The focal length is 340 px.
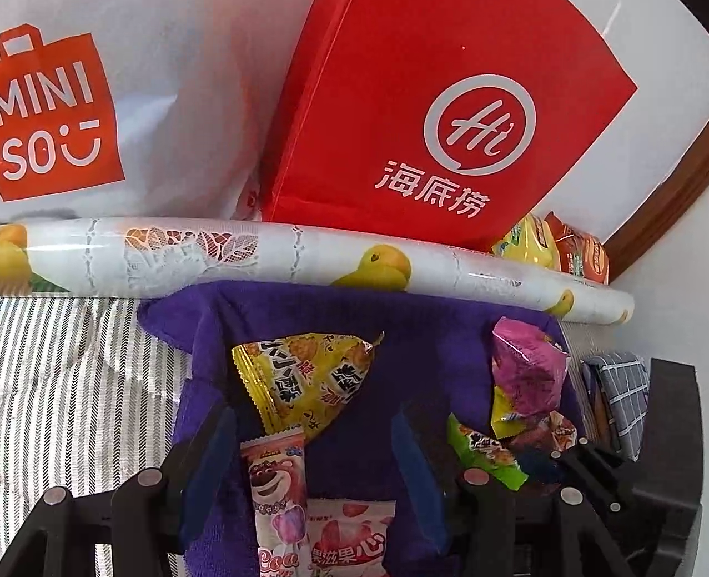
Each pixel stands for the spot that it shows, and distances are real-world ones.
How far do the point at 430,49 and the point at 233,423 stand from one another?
20.0 centimetres

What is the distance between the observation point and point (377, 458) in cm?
20.0

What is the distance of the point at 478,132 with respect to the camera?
20.1 cm

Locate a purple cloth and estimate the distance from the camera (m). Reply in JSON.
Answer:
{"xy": [375, 321], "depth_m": 0.238}

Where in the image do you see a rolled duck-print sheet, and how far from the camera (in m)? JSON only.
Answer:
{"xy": [209, 260], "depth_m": 0.176}

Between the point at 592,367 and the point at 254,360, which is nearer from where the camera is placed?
the point at 254,360

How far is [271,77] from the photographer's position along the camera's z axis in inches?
9.37

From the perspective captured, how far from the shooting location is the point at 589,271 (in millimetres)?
472

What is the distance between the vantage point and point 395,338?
0.828ft

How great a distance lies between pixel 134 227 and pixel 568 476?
0.303m

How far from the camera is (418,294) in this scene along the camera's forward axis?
0.816ft

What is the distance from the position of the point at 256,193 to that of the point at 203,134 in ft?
0.337

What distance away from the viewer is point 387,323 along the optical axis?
244mm

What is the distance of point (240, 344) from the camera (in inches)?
7.49

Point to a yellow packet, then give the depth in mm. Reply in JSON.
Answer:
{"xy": [308, 377], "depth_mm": 175}

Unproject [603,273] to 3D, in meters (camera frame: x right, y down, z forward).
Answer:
(0.447, -0.040, 0.491)

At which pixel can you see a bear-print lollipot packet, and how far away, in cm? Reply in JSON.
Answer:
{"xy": [277, 504], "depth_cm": 13.0}

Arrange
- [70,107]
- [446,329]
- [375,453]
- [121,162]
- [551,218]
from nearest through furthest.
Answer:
[70,107]
[121,162]
[375,453]
[446,329]
[551,218]

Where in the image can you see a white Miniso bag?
(59, 87)

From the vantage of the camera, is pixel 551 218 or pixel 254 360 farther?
pixel 551 218

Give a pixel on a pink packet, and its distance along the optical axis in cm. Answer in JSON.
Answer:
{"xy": [527, 371], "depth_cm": 24.6}

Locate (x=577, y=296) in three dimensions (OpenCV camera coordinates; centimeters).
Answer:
(26.6, 0.2, 34.3)

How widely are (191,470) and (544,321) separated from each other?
0.342m
